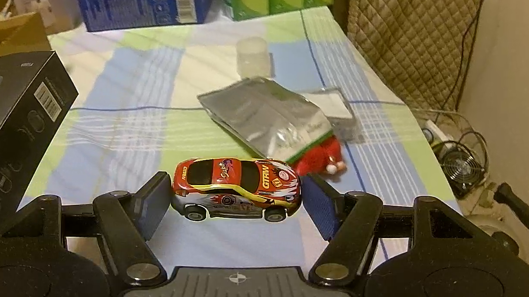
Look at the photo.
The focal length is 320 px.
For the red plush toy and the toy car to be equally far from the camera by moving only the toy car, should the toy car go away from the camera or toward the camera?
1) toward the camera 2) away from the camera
2) away from the camera
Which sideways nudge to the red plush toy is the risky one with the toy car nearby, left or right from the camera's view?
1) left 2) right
1) left
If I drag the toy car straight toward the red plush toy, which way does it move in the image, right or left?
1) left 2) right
2) right
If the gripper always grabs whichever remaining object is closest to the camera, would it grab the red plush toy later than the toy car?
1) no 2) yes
2) yes
